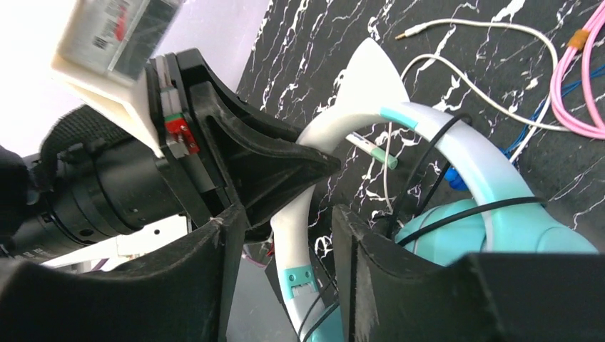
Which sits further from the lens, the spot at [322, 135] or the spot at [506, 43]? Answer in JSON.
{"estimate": "spot at [506, 43]"}
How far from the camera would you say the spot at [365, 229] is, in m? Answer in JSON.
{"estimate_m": 0.108}
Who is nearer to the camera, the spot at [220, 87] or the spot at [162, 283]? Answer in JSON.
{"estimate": "spot at [162, 283]"}
